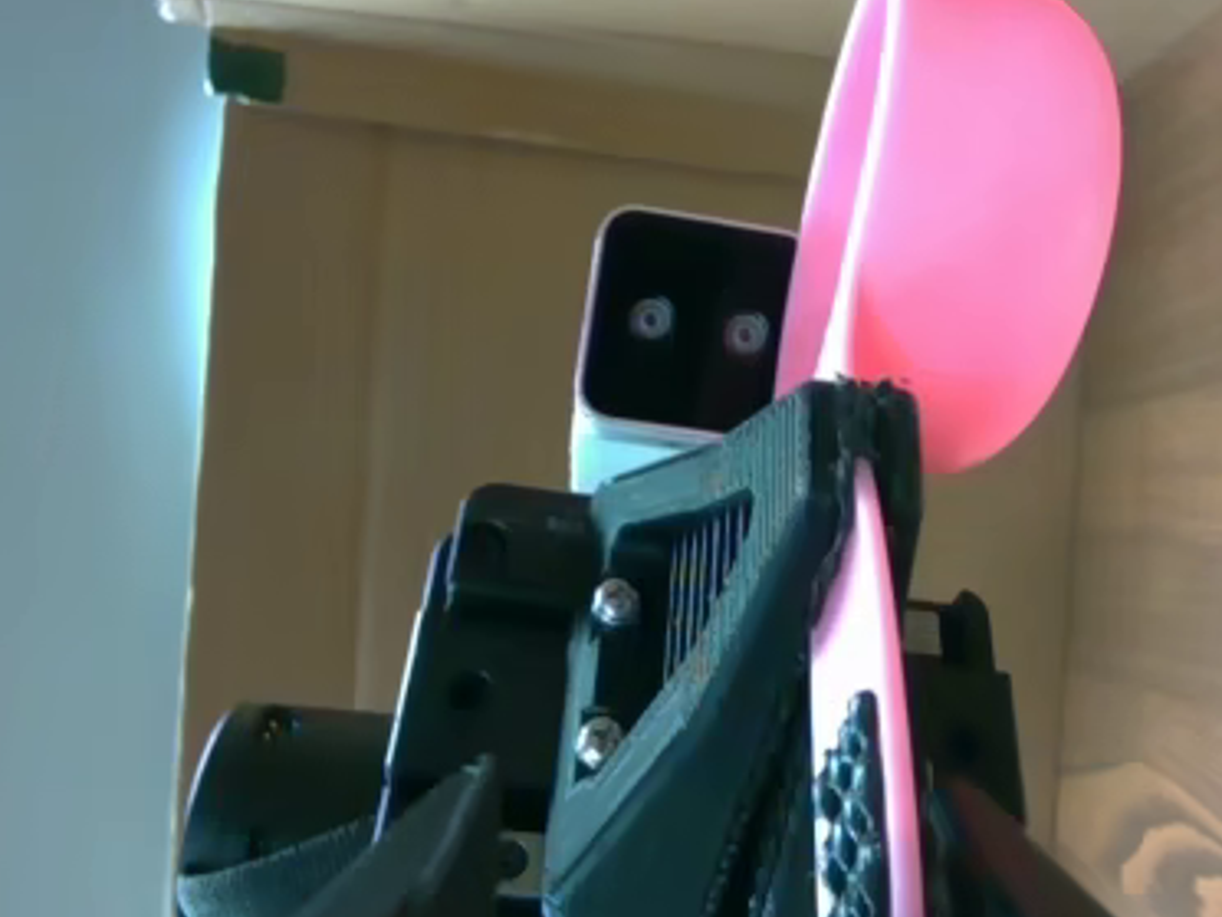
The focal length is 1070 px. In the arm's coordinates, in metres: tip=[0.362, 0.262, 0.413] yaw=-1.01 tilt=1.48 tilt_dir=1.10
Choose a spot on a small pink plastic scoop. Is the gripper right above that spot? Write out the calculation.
Small pink plastic scoop: at (960, 205)
Going straight down, the gripper lands at: (807, 828)
Offset right in the image ≈ 0.017 m
Offset up in the image ≈ 0.065 m
Image right, in the arm's axes = (cos(yaw), sin(yaw)) = (cos(-1.01), sin(-1.01)) = (0.532, -0.847)
Image up, in the arm's axes = (-sin(yaw), cos(yaw)) = (0.847, 0.532)
Move = offset right * image right + offset up * image up = 0.017 * (0.532, -0.847) + 0.065 * (0.847, 0.532) = (0.064, 0.020) m
Target = tip + move = (0.362, 0.262) + (0.064, 0.020) = (0.426, 0.282) m
Length of the move = sqrt(0.064^2 + 0.020^2) = 0.067 m
Lined up (within 0.02 m)? 0.067 >= 0.02, so no
